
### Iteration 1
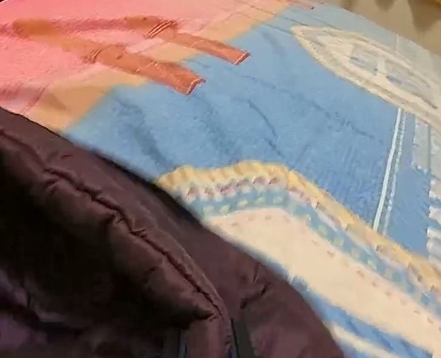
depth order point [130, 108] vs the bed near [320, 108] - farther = bed near [320, 108]

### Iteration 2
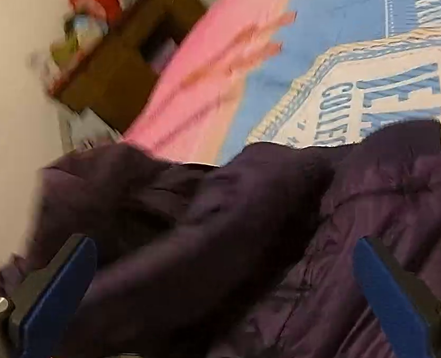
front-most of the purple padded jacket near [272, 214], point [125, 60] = purple padded jacket near [272, 214]
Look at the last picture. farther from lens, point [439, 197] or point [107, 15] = point [107, 15]
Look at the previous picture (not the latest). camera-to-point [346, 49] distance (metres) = 0.584
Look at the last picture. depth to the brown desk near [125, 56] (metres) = 1.705
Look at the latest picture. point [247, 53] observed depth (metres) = 0.642
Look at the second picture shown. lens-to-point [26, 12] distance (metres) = 1.718
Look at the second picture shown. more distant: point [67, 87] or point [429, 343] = point [67, 87]
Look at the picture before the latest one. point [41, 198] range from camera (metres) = 0.114
